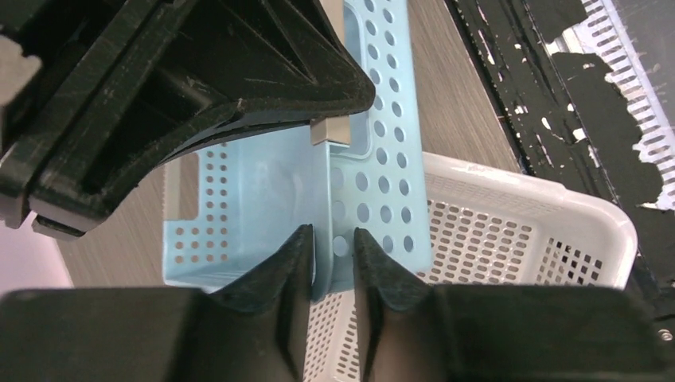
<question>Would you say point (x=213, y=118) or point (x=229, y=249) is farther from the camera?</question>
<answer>point (x=229, y=249)</answer>
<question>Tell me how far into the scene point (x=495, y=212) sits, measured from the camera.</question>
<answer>382 mm</answer>
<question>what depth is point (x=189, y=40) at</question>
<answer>90 mm</answer>
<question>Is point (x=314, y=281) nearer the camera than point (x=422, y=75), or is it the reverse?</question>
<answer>point (x=314, y=281)</answer>
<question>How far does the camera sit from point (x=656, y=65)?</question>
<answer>334 mm</answer>
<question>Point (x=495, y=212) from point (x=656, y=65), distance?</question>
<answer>205 mm</answer>
